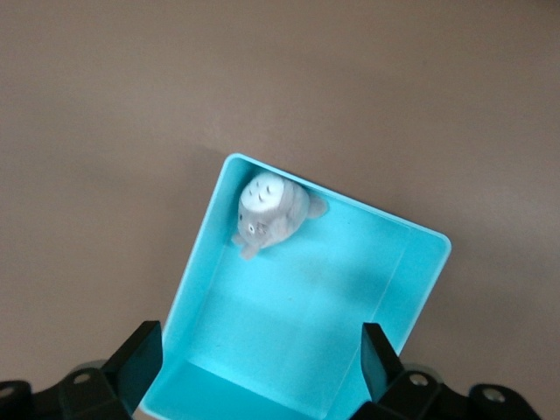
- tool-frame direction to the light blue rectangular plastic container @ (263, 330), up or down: Down
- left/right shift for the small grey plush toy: Right 0.2 centimeters
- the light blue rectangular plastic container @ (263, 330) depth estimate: 47.2 centimeters
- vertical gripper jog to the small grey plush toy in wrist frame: Up 5.4 centimeters
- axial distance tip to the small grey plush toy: 20.5 centimeters
